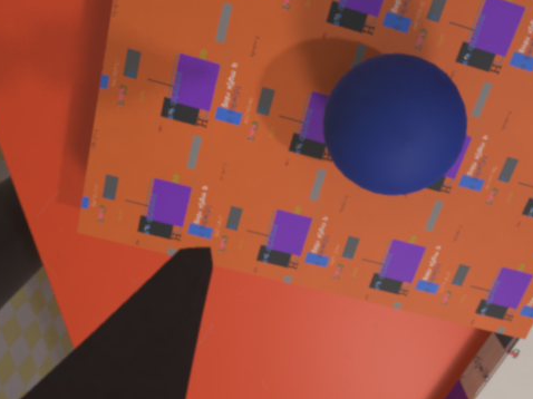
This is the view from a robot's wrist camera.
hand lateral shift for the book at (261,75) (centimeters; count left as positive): 3.5
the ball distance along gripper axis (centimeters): 7.3
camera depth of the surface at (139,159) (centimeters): 21.7
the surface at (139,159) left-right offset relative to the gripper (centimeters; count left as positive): 9.4
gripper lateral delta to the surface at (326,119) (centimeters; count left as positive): 0.8
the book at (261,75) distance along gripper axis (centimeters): 12.9
